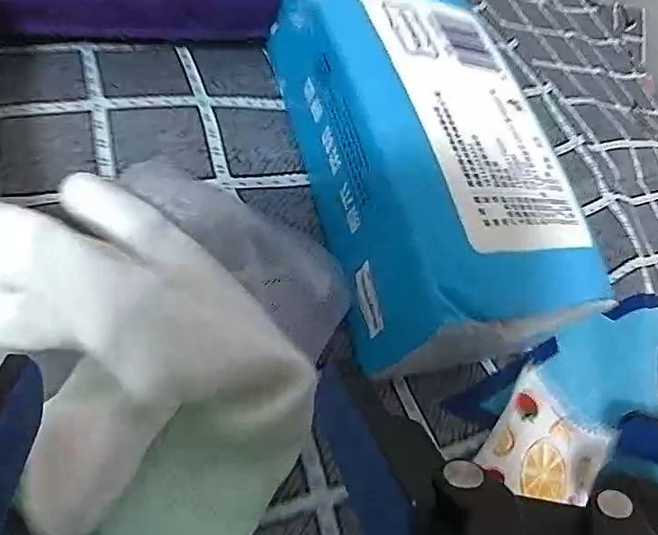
The white glove @ x=153, y=320 sits 0.126 m from the camera.
Pixel x=212, y=32 appears at a camera distance of 0.219 m.
Seen from the camera, pixel x=406, y=131 lies further off than pixel x=160, y=305 by about 0.037 m.
Measured from the camera, pixel x=592, y=186 is 0.285 m away.
